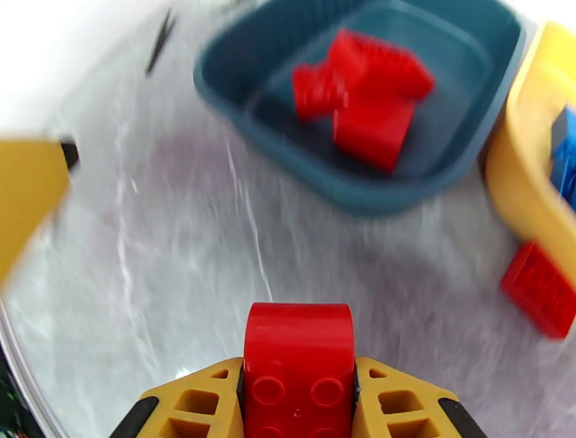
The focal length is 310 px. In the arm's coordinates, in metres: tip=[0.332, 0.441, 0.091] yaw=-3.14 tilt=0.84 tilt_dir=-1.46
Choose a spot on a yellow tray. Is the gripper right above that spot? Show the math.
Yellow tray: at (528, 202)
Spot straight below the gripper: (302, 371)
Offset right in the picture: about 0.120 m
Offset up in the picture: about 0.067 m
Picture right, in the arm's axes = (cos(yaw), sin(yaw)) = (cos(-3.14), sin(-3.14)) = (-1.000, -0.002)
Picture up, in the arm's axes = (-sin(yaw), cos(yaw)) = (0.002, -1.000)
Move = offset right * picture right + offset up * picture up = 0.120 * (-1.000, -0.002) + 0.067 * (0.002, -1.000) = (-0.120, -0.067) m
New position = tip + move = (0.332, 0.441) + (-0.120, -0.067) = (0.212, 0.374) m
Distance to move = sqrt((-0.120)^2 + (-0.067)^2) = 0.137 m
Lined up (within 0.02 m)? 0.137 >= 0.02, so no
